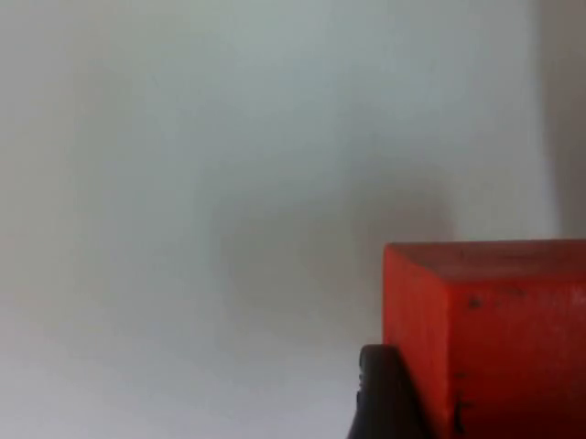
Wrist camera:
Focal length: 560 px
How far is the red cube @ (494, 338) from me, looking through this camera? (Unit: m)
0.090 metres or so.
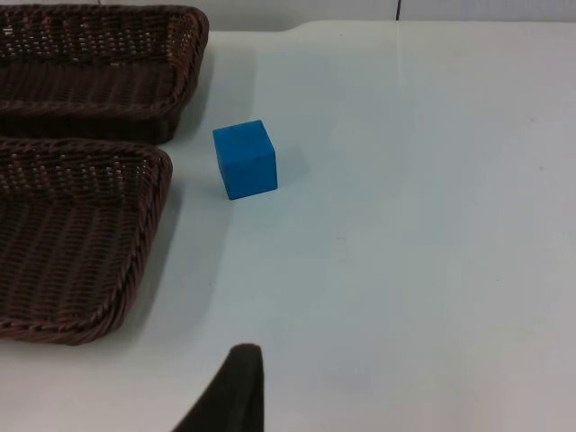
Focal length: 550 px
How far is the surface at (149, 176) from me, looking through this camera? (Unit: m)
0.466 metres or so.
